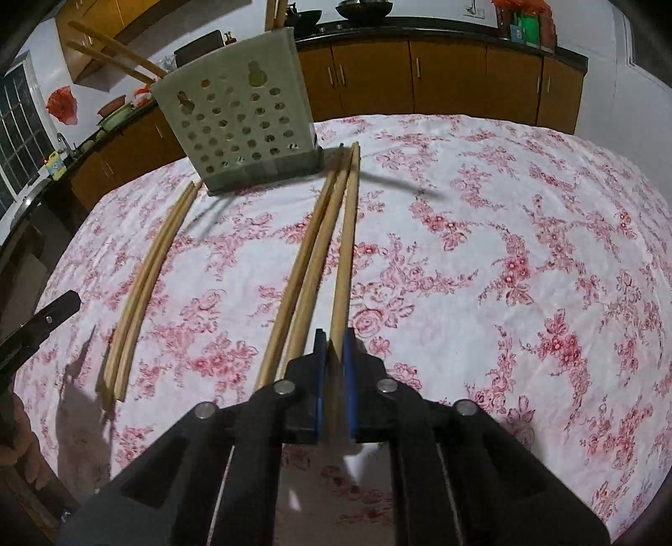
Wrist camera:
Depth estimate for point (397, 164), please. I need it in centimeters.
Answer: 22.6 cm or so.
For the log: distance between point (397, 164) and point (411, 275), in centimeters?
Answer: 13.1 cm
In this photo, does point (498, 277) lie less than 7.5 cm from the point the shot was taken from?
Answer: no
